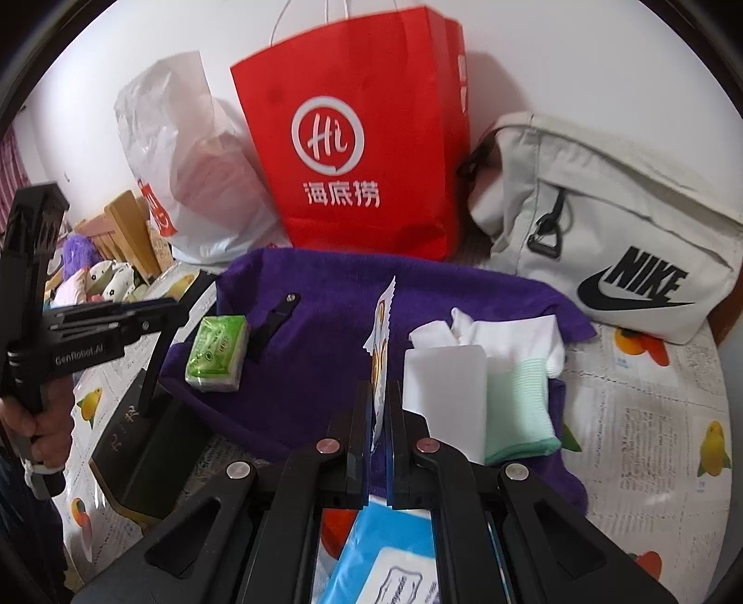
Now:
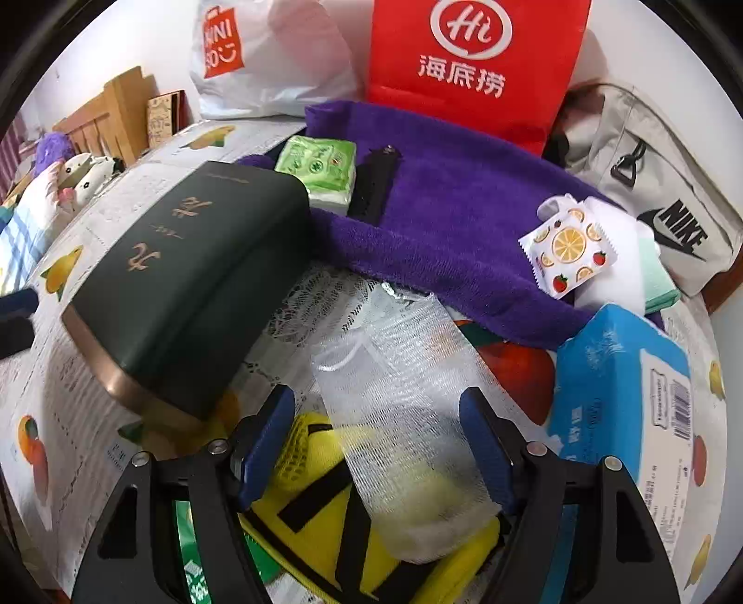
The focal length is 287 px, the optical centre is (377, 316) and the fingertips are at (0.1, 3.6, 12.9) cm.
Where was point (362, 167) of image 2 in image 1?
[260, 329]
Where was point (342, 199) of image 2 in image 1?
[227, 380]
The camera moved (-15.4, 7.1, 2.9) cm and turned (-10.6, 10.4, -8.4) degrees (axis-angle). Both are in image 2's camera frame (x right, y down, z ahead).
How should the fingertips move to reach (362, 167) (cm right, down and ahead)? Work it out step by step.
Match in image 1: (260, 329)
Lens distortion: significant, but it mostly cancels in the depth
Without the rotation = (260, 329) rotated by (10.6, -10.4, 8.4) degrees = (195, 251)
Shift in x = 195 − 362 = -167 px
Pixels from centre = 195 − 377 = -182 px
Depth = (focal length × move right − pixels from centre × move ahead) ÷ shift = (287 × (-15.4) − (-182) × 2.9) ÷ (-167) = (-4419.8 − (-527.8)) ÷ (-167) = -3892 ÷ (-167) = 23.3 cm
Right of the camera ≈ -1.4 cm
Down from the camera ≈ -13.4 cm
Offset = (right, down, depth) − fingertips = (-1.4, -13.4, 23.3) − (0.1, 3.6, 12.9) = (-1.5, -17.0, 10.4) cm
Between the fingers? no
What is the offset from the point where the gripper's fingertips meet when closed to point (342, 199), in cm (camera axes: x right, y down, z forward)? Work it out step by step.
Match in image 1: (227, 380)
Lens distortion: too large to triangulate
Depth by eye ≈ 17.4 cm
Right of the camera ≈ -2.3 cm
Down from the camera ≈ -7.6 cm
Offset = (right, down, depth) − fingertips = (-2.3, -7.6, 17.4) − (0.1, 3.6, 12.9) = (-2.4, -11.2, 4.5) cm
Between the fingers? no
